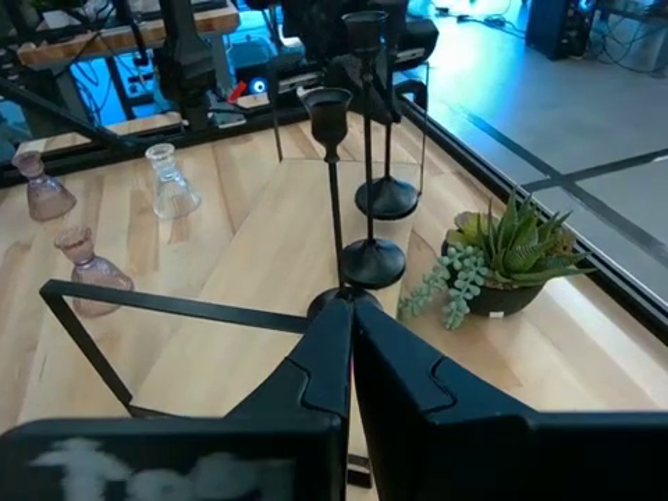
From the lens, the point at (465,66) is about 3.33 metres away.
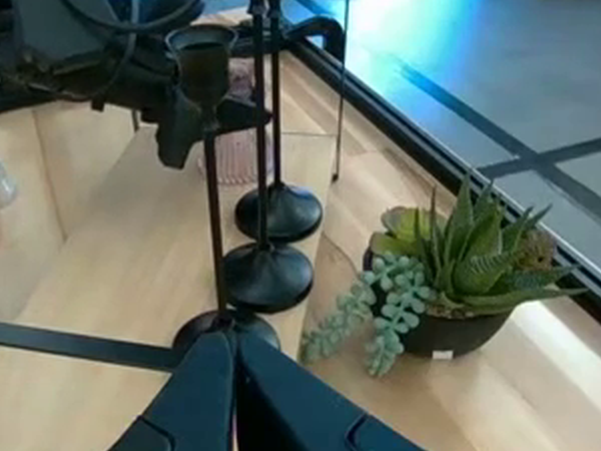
From the lens, the point at (453,241) is about 0.42 metres away.
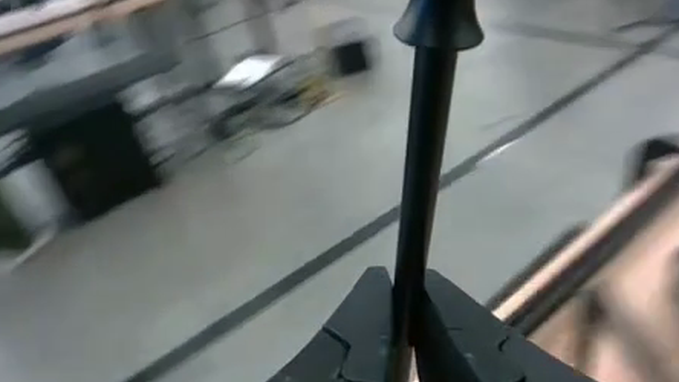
From the lens, the point at (584,281) is about 0.47 metres away.
